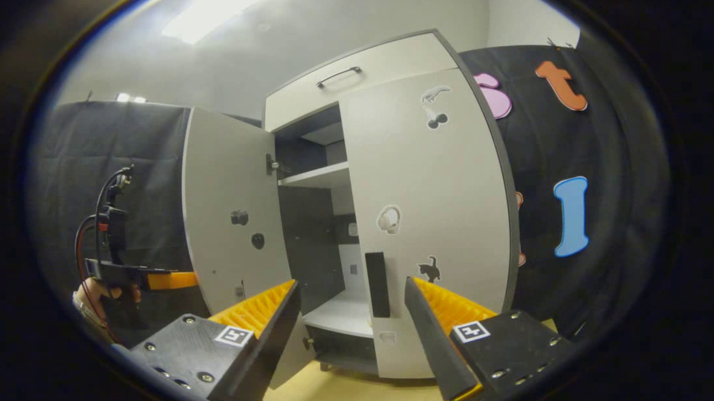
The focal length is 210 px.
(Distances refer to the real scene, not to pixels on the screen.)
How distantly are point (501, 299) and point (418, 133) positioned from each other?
365mm

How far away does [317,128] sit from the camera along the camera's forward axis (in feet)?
1.787

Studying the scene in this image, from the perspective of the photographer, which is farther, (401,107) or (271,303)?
(401,107)

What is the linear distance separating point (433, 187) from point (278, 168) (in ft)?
1.312

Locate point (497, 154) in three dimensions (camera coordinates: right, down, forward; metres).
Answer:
(0.230, -0.083, 0.280)

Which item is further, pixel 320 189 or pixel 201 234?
pixel 320 189

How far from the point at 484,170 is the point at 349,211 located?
515 millimetres

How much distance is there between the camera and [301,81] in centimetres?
47.6

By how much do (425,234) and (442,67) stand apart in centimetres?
37.0

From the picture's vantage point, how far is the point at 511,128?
0.528 meters

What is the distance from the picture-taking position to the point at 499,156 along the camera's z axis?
10.89 inches

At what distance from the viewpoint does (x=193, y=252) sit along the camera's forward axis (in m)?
0.291

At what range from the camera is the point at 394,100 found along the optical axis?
13.83 inches

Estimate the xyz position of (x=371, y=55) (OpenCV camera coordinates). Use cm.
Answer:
(3.8, -39.2, 38.8)

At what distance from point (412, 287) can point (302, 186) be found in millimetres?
538

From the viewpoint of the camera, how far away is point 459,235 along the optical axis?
0.304 metres

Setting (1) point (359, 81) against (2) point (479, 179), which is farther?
(1) point (359, 81)

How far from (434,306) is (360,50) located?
1.920 feet

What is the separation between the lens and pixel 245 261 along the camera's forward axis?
39.3cm

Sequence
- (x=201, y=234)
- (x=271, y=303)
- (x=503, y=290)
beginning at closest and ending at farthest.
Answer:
(x=271, y=303) < (x=503, y=290) < (x=201, y=234)

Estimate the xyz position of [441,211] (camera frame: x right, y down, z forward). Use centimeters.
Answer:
(13.5, 2.0, 31.6)

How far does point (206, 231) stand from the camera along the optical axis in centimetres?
32.4

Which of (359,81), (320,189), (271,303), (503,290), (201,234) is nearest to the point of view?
(271,303)
